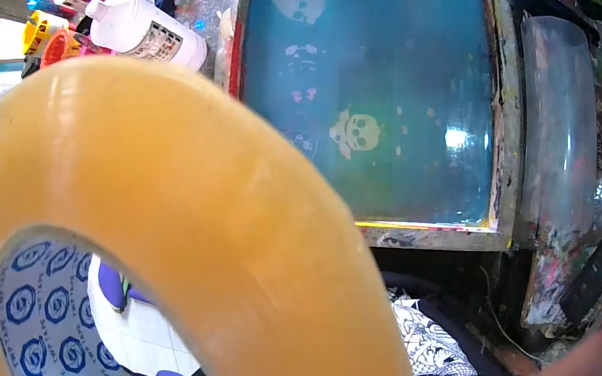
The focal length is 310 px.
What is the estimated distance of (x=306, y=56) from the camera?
1.480 feet

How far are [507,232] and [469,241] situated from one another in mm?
64

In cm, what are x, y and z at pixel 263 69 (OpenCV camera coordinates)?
(-6.1, -19.1, 46.7)

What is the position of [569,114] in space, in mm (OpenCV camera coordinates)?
(425, -138, 346)

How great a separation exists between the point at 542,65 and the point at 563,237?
28.4cm

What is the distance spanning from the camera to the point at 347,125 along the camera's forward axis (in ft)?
1.47

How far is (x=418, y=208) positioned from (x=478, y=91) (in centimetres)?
20.8

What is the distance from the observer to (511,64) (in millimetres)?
353

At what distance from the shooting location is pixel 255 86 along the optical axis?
471 mm

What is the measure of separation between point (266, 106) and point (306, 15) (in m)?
0.17

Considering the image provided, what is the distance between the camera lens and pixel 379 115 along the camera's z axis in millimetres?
436

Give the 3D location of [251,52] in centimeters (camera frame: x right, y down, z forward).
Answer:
(-8.2, -22.6, 47.1)

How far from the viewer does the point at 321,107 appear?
453 millimetres

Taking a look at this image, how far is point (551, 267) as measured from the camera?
14.60 inches

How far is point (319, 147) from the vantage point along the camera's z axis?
0.46 meters

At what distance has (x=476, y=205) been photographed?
412 mm

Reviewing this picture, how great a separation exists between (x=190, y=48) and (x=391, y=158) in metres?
0.36
